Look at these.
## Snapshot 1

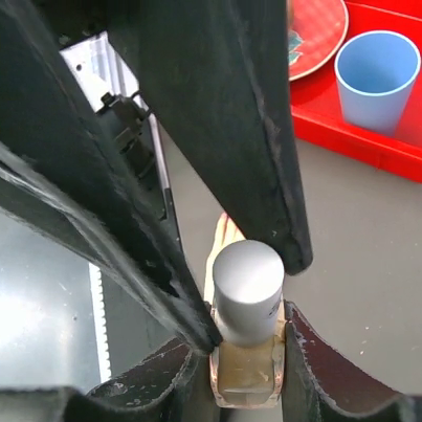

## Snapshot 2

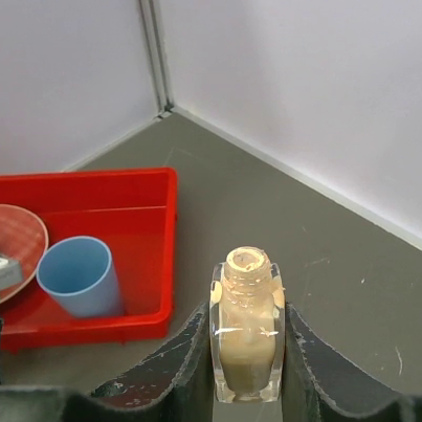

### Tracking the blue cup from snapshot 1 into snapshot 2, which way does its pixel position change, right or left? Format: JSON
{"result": "left"}

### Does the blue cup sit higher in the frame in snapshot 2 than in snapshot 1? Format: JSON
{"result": "no"}

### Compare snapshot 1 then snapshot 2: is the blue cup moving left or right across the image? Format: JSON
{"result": "left"}

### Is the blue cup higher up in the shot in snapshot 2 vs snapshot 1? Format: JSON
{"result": "no"}

